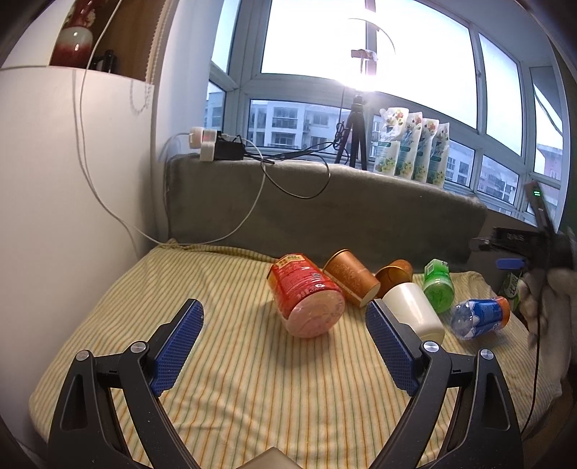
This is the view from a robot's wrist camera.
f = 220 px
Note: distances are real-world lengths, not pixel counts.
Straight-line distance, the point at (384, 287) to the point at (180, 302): 32.7 centimetres.
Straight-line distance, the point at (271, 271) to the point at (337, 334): 12.9 centimetres.
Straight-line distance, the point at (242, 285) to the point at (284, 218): 16.9 centimetres.
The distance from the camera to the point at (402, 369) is 6.5 centimetres.
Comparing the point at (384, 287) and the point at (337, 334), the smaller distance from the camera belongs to the point at (337, 334).
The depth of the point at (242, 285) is 36.2 centimetres.
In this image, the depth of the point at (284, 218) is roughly 45.6 centimetres.
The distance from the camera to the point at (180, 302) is 30.0 centimetres.
